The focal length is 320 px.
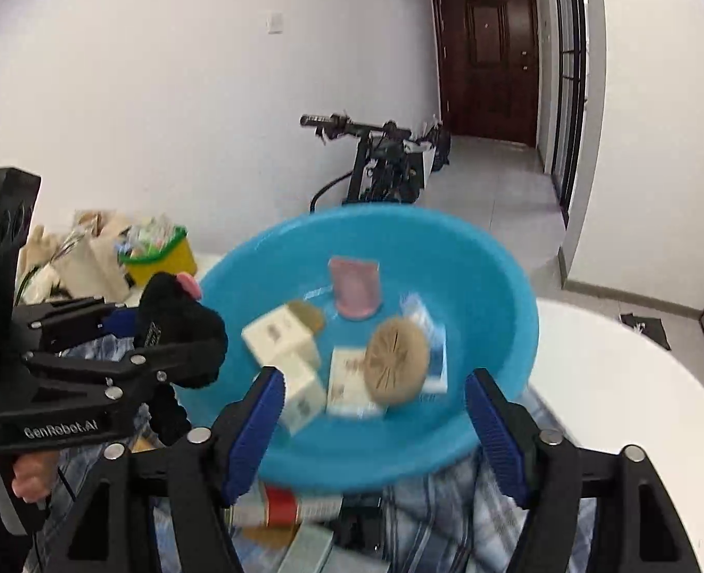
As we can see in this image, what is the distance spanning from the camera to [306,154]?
1355mm

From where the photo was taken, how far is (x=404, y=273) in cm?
40.4

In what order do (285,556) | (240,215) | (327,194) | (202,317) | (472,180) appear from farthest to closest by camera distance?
1. (472,180)
2. (327,194)
3. (240,215)
4. (285,556)
5. (202,317)

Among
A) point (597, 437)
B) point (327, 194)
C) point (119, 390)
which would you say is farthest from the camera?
point (327, 194)

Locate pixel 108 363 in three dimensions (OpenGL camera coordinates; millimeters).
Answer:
(-103, -32, -102)

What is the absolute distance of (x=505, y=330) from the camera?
241mm

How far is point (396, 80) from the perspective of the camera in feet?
6.828

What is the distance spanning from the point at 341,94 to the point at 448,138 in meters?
1.669

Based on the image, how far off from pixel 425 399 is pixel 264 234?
10.85 inches

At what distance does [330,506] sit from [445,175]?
2.795m

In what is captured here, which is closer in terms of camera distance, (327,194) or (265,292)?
(265,292)

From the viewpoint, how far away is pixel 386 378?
26.5 centimetres

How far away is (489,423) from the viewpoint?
0.086 m

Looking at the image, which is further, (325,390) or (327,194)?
(327,194)

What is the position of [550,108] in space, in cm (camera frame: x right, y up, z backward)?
(174.5, 160.9, -210.4)

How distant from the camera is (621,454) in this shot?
2.24 inches

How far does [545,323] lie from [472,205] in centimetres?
200.2

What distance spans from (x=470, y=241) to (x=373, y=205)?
0.144 metres

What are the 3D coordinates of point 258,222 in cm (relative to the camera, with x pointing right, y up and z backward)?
(-36.4, 24.8, -118.3)

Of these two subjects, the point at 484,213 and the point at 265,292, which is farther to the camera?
the point at 484,213

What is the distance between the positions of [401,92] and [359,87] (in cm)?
77.3

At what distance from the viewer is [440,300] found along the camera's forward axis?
1.222 ft

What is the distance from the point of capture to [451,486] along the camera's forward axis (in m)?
0.208
